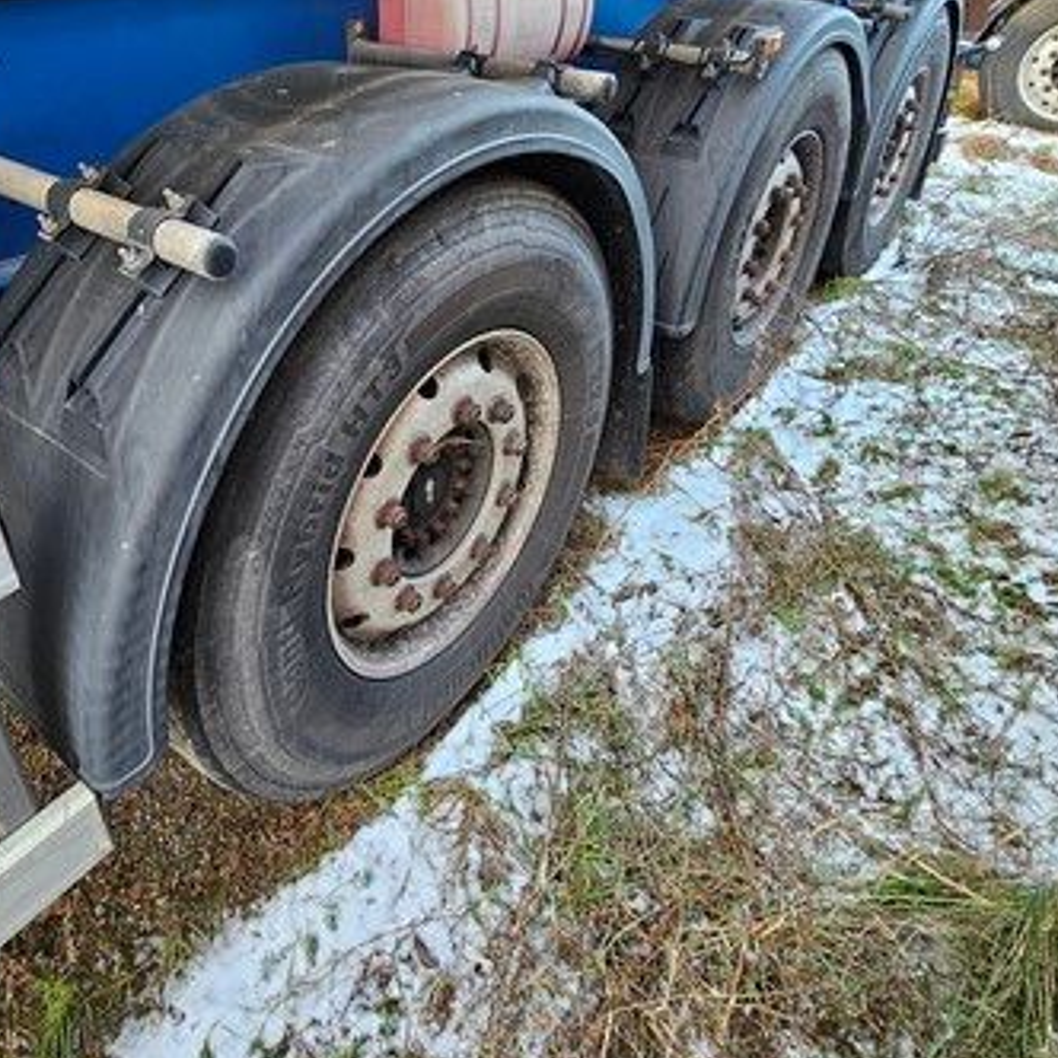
What distance separates the steel wheel rim located at <444, 505> from point <106, 906>? -> Approximately 86 centimetres
The steel wheel rim located at <444, 505> — depth? -> Approximately 196 centimetres
Where along the depth axis is the black mudguard located at <199, 358>, counting from the camera? -> Approximately 131 centimetres
Measure the straight-line distance from the black mudguard located at <199, 358> to point <858, 795>. -> Approximately 150 centimetres
